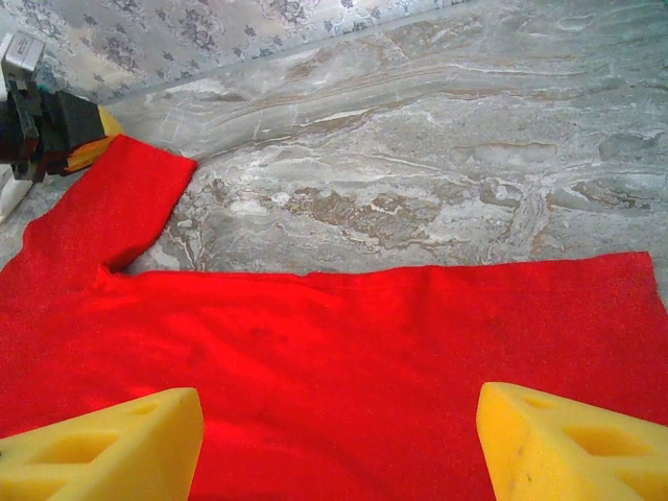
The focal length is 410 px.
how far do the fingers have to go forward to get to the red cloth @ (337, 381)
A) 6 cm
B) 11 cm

B

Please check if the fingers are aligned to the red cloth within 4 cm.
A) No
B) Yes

A

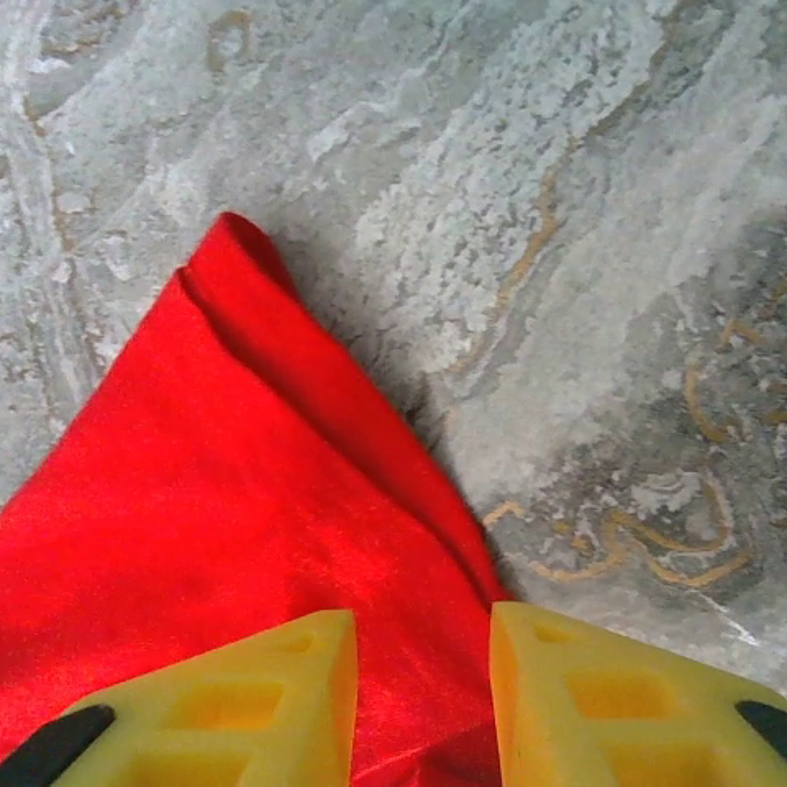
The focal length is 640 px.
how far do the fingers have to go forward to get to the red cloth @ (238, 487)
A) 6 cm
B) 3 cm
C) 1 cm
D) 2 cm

A

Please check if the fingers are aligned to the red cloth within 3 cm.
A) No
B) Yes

A

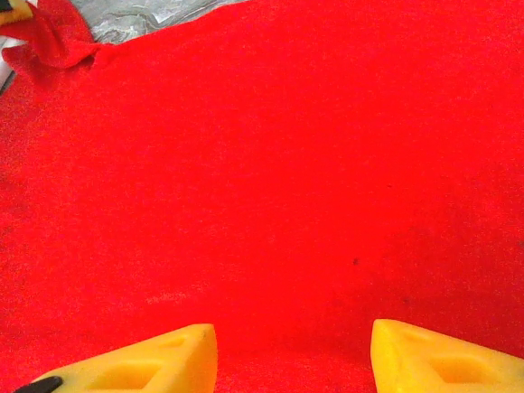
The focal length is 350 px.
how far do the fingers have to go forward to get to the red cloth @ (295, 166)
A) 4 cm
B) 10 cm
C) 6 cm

B

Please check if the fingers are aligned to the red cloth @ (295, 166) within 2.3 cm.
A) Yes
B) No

A

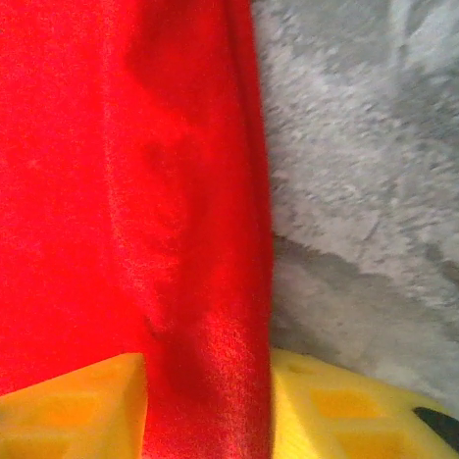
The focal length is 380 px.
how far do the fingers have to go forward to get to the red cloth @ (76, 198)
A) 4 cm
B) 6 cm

A

